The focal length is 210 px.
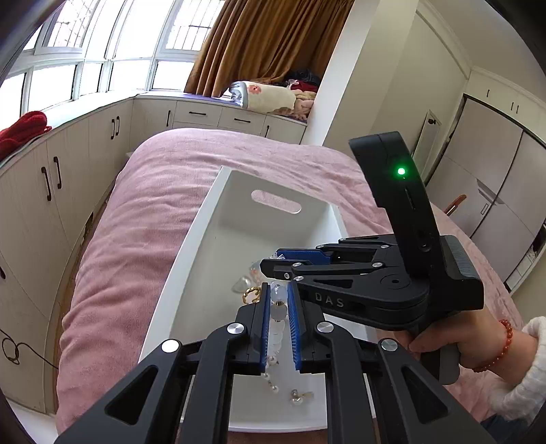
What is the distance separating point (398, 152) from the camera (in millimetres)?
79

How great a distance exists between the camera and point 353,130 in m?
1.40

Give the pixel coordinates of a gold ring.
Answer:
[252,294]

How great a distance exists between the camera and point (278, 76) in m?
1.55

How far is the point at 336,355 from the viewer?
0.201 ft

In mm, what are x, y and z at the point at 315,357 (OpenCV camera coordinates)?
(15, 44, 66)

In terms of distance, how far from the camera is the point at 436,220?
91.8 centimetres

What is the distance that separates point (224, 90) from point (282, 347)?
6.668ft

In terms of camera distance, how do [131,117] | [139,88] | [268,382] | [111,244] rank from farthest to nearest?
1. [139,88]
2. [131,117]
3. [111,244]
4. [268,382]

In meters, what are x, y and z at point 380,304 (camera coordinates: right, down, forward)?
(0.051, 0.033, 0.089)

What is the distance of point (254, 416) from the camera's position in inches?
6.02

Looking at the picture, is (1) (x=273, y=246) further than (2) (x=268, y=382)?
Yes

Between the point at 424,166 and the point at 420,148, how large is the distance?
30.8cm

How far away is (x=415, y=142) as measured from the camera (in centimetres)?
174.7

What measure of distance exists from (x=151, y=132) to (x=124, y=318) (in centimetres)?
158.7

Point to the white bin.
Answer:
(218,219)

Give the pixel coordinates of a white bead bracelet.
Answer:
[278, 314]

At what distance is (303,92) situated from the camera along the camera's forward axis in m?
1.52

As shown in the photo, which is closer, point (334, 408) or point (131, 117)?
point (334, 408)

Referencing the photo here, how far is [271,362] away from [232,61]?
2121 millimetres
